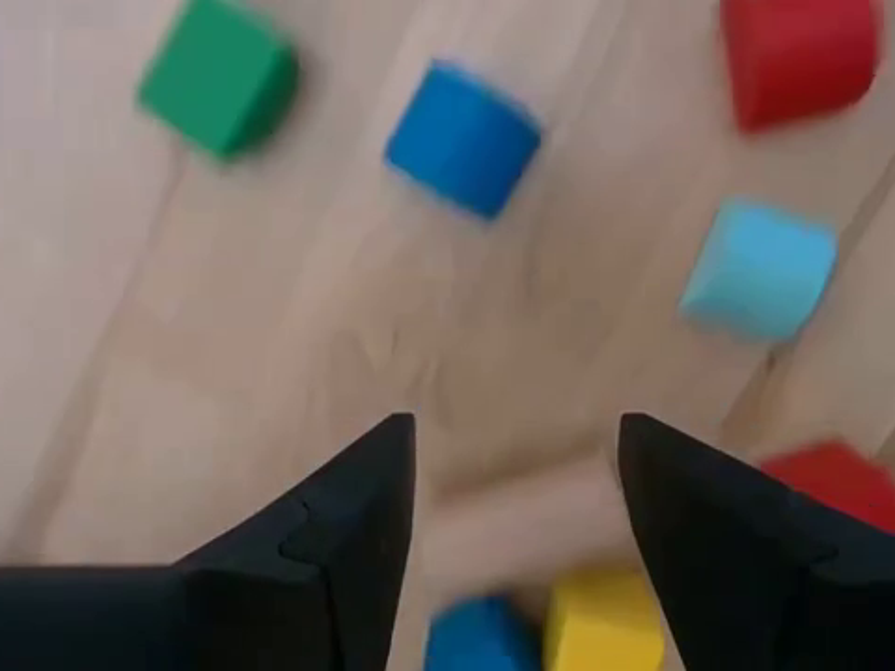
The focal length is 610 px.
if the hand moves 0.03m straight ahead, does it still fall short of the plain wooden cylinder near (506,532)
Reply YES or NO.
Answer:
YES
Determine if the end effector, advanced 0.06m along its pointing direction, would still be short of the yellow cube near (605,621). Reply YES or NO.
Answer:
NO
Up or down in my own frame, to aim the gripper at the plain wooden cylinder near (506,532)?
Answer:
down
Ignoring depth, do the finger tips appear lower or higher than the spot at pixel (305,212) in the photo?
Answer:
lower
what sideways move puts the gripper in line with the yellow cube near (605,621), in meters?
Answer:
0.033 right
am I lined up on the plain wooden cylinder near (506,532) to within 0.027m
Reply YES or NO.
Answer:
NO
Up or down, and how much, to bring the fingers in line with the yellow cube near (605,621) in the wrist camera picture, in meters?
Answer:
0.082 down
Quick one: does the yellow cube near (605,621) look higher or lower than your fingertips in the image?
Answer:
lower
